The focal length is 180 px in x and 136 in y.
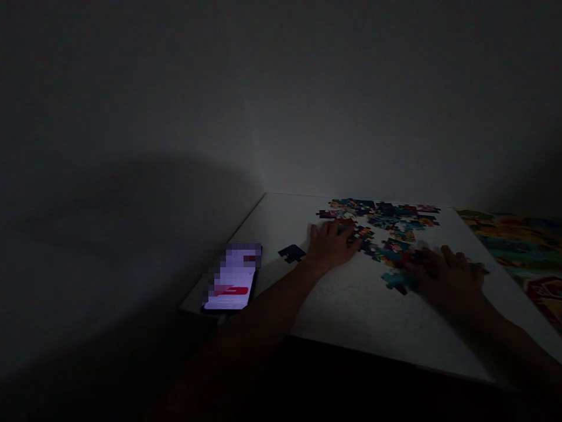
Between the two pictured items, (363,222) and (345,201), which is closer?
(363,222)

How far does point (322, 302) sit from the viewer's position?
0.296 m

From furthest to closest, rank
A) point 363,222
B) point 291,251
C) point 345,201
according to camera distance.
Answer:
point 345,201 → point 363,222 → point 291,251

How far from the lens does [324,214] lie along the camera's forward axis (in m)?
0.505

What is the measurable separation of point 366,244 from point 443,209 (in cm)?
30.6

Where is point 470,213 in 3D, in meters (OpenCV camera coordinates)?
(0.535, 0.008, 0.477)

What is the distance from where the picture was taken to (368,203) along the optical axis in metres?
0.541

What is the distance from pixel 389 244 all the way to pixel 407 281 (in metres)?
0.105

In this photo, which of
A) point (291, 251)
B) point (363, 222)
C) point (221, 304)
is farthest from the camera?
point (363, 222)

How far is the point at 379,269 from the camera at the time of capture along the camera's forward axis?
1.130ft

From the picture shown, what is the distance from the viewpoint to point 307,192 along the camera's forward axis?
0.594 metres

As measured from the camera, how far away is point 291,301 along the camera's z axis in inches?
11.41

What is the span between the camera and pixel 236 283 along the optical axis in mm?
339

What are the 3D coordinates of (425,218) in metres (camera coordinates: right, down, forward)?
(0.390, 0.028, 0.464)

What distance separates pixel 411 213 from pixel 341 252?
11.77 inches

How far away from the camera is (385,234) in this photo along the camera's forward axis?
424mm

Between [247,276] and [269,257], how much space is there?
0.072 metres

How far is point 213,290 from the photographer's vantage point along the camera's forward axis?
348 millimetres

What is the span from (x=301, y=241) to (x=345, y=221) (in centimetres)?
14.0

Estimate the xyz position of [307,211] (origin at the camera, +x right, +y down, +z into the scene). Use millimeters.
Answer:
(79, 2, 525)

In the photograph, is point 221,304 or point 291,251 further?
point 291,251

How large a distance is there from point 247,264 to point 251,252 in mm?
35

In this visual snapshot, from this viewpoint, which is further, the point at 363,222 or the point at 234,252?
the point at 363,222
